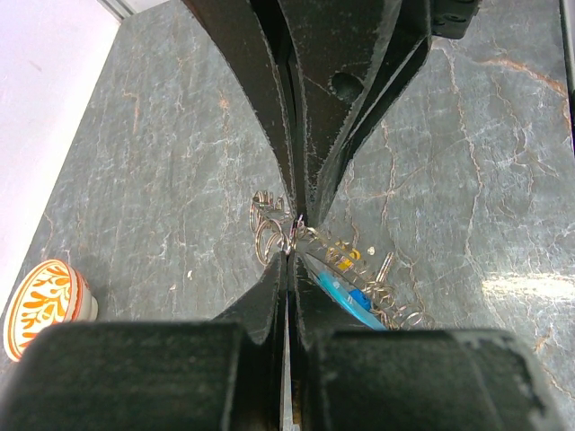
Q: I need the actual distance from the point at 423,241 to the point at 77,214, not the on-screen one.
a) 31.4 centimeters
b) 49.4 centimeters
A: b
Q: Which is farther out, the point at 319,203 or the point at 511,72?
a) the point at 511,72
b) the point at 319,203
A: a
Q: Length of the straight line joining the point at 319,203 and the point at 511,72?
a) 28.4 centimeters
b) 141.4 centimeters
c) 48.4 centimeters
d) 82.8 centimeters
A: a
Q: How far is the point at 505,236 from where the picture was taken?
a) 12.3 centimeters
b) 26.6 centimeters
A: b
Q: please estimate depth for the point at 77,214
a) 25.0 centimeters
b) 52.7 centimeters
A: b
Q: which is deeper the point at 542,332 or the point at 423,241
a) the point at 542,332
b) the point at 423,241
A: b
